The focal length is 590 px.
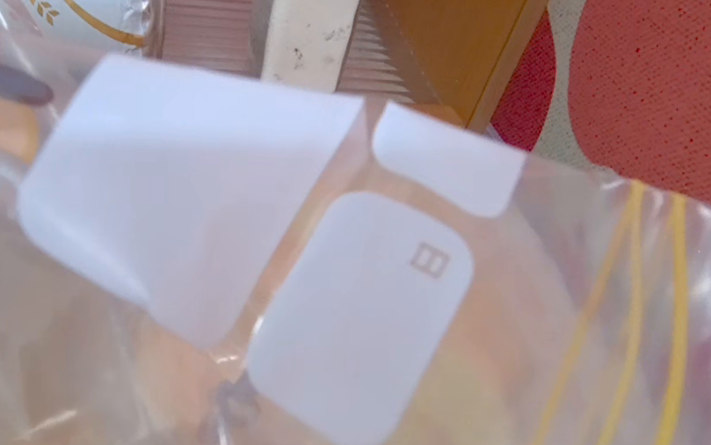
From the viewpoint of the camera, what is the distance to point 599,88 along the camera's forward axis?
39.9 cm

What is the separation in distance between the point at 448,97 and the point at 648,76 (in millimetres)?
113

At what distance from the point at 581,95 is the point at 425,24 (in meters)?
0.112

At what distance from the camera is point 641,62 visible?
373 millimetres

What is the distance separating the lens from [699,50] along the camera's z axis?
342mm

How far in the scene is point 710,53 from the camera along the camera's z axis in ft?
1.108

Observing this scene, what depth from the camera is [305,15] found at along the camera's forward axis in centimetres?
27.2

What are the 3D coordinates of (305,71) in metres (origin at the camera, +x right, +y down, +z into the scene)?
(-0.027, -0.067, 0.291)

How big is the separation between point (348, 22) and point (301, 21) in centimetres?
2.2

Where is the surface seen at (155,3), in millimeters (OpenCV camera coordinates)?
(-84, -84, 239)

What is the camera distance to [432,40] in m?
0.363

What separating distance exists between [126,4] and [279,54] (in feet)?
0.261

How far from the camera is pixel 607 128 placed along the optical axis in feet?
1.285

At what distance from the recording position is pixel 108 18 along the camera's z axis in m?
0.225

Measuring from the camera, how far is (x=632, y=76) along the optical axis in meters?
0.378

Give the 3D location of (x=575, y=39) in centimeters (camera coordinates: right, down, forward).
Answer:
(13.5, -10.8, 42.0)
